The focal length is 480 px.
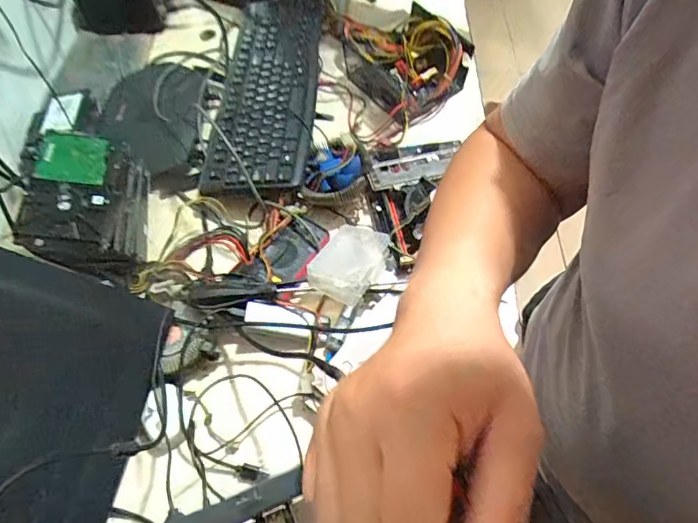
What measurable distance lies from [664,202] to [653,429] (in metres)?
0.135

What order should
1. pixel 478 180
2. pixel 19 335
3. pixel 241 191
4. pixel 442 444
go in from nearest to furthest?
1. pixel 442 444
2. pixel 478 180
3. pixel 19 335
4. pixel 241 191

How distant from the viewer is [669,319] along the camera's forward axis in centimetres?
24.1

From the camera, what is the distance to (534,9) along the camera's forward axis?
1.593 m

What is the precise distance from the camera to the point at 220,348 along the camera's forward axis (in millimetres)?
602

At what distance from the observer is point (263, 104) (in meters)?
0.706

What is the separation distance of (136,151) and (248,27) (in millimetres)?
260

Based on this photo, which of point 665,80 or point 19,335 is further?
point 19,335

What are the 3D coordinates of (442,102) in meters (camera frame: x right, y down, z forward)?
(0.148, -0.253, 0.759)

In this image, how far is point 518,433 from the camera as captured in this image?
17.5 centimetres

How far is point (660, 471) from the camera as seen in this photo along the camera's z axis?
286mm

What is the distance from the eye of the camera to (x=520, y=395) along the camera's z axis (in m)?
0.183

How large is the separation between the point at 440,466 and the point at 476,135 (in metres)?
0.296

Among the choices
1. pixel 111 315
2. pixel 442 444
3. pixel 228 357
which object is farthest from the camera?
pixel 228 357

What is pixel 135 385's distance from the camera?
1.732 feet

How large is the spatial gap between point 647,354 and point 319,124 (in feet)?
1.915

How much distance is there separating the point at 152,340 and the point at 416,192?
38.8 cm

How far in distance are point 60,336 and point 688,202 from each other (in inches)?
20.21

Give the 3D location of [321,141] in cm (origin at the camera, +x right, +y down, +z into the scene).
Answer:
(-4.1, -17.9, 71.3)

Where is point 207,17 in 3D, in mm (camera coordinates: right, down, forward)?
(-212, -364, 714)

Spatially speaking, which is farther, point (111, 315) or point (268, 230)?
point (268, 230)

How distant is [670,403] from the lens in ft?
0.853
